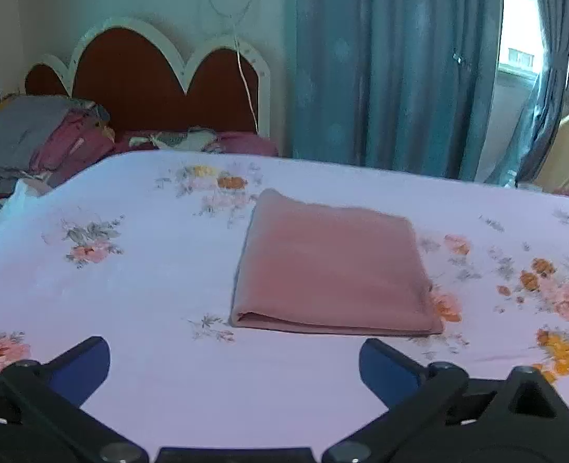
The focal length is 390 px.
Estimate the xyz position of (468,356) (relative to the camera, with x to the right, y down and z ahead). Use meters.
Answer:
(0.212, 0.137, 0.387)

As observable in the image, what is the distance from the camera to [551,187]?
1.502m

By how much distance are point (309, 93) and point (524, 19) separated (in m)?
1.039

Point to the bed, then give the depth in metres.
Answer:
(140, 271), 0.484 metres

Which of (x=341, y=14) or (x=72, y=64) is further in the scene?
(x=72, y=64)

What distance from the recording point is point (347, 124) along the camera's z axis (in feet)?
5.043

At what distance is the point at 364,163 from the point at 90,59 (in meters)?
1.393

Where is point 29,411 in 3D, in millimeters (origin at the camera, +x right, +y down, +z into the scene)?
(-54, 39, 63)

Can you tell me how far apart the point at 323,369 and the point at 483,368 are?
184 mm

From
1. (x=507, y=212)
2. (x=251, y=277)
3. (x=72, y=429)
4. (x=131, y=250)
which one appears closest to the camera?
(x=72, y=429)

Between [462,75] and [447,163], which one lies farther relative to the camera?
[447,163]

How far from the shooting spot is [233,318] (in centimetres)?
41.4

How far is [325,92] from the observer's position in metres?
1.493

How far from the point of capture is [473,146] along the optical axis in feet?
4.751

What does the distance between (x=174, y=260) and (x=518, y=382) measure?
0.479m

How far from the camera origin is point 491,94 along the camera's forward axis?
132.4cm

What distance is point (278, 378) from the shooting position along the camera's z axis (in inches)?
14.14

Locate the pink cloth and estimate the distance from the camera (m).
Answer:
[328, 269], 0.482 m

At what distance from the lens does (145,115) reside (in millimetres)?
1688
